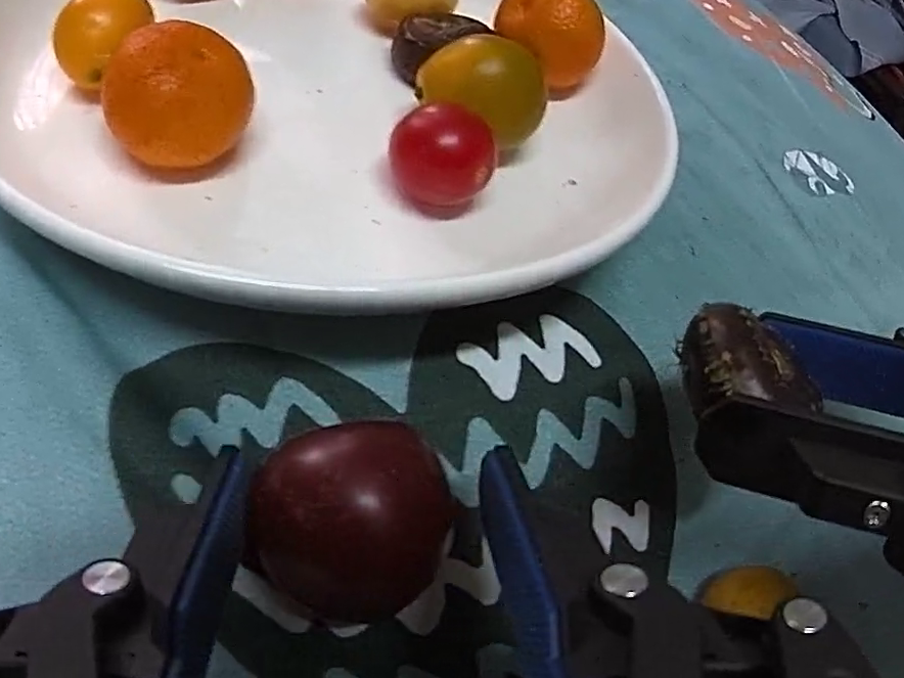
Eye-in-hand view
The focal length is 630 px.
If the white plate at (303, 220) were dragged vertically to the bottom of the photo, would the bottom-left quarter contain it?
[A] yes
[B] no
[A] yes
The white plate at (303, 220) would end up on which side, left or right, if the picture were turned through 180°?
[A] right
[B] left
[A] right
